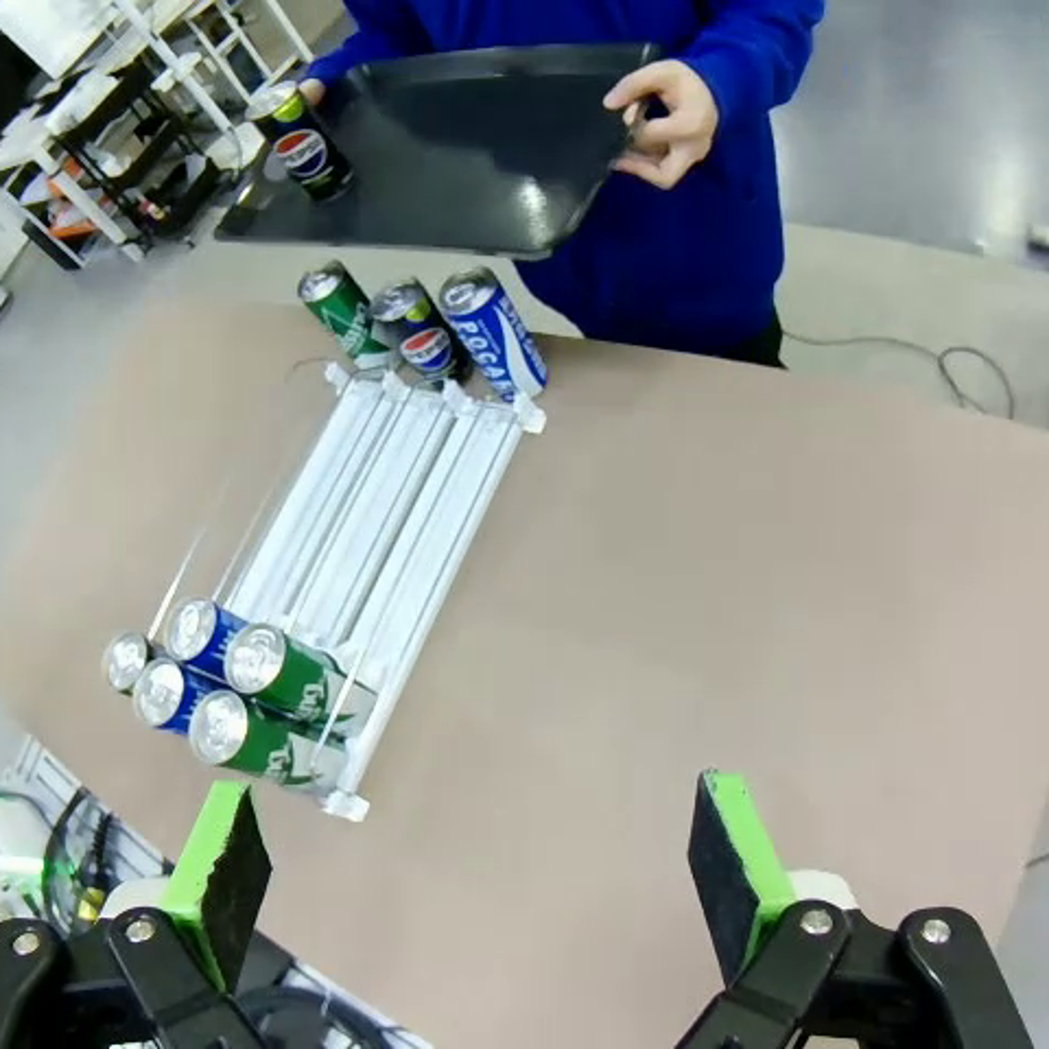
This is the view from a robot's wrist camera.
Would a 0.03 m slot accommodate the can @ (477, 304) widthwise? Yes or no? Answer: No.
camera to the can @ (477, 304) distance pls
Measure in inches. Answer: Roughly 24.1 in.
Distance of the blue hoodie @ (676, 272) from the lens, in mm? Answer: Roughly 791 mm.
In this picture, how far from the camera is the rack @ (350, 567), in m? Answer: Roughly 0.704 m.
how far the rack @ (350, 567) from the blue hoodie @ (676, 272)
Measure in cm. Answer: Roughly 45.0 cm.
